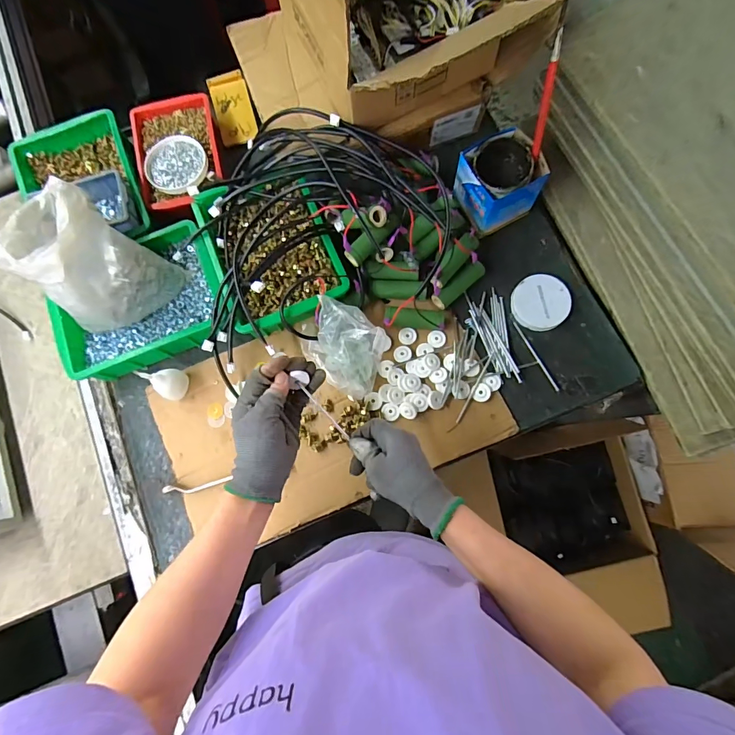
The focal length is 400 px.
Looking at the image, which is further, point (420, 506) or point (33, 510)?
point (33, 510)

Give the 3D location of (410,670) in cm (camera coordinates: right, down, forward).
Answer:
(2.5, 17.9, 23.8)

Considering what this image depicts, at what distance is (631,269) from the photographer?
24.14 inches

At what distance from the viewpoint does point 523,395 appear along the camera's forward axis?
1.996 feet

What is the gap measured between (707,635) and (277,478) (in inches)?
53.44

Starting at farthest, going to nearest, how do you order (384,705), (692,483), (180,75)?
(180,75)
(692,483)
(384,705)

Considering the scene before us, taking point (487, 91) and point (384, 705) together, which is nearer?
point (384, 705)

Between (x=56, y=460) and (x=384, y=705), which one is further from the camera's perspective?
(x=56, y=460)

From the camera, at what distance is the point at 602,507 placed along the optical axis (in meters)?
1.073

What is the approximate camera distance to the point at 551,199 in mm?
664

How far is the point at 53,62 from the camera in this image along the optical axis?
4.574ft

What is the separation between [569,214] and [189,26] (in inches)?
50.69

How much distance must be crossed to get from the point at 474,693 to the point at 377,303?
509 millimetres

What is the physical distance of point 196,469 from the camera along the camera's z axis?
60.8cm

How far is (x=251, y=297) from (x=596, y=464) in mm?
997

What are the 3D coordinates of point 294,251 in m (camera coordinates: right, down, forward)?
(-0.112, -0.179, 0.622)

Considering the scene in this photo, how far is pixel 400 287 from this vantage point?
0.628 meters

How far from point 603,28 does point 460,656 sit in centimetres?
78.7

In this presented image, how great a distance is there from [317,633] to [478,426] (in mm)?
394

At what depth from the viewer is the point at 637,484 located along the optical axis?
3.460ft

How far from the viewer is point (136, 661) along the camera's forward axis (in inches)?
12.59

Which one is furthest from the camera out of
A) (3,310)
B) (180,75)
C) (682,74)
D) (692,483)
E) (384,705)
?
(180,75)

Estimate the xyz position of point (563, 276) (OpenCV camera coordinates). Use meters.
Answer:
(0.307, -0.143, 0.633)
